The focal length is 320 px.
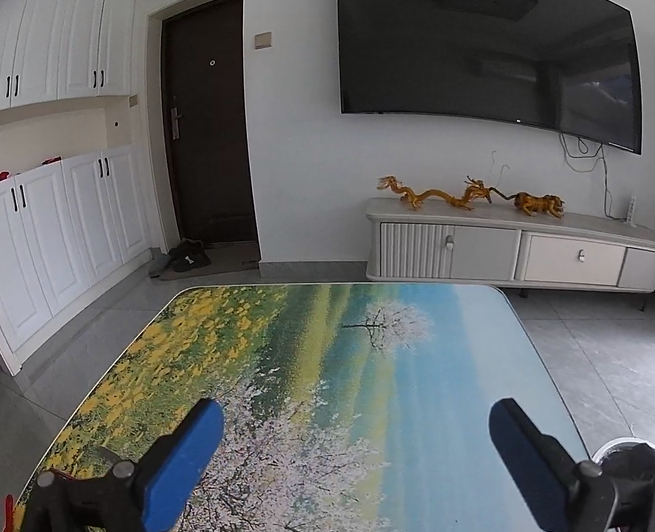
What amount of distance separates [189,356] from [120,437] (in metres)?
0.152

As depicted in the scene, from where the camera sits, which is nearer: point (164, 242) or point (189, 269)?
point (189, 269)

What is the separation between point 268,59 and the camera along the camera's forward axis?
133.6 cm

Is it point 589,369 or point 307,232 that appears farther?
point 307,232

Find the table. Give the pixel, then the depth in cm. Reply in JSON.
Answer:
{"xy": [414, 383], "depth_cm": 31.5}

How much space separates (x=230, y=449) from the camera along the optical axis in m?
0.255

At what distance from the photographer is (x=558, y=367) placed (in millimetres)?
883

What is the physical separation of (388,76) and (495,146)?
573 millimetres

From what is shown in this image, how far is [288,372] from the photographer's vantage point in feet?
1.161

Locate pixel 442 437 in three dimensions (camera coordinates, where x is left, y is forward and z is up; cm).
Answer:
(-10.2, 24.6, -15.2)

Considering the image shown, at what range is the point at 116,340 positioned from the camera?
1.319 meters

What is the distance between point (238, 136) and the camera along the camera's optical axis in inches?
83.52

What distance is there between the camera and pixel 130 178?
79.95 inches

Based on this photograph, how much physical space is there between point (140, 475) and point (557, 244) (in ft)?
4.853

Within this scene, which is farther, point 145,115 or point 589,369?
point 145,115

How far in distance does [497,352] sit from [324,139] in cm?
130.9

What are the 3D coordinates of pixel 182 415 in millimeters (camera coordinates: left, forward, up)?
(161, 297, -155)

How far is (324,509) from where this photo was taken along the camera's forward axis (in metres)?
0.195
